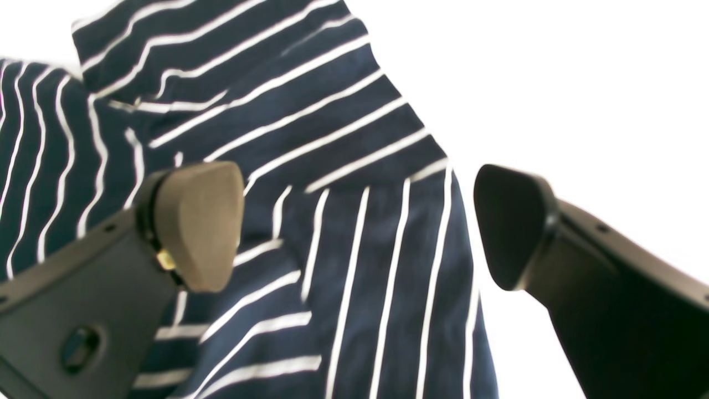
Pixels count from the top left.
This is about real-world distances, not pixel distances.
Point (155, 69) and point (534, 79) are 27cm apart.
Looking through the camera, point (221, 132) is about 22cm away.
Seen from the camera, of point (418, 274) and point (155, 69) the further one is point (155, 69).
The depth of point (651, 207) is 19cm.
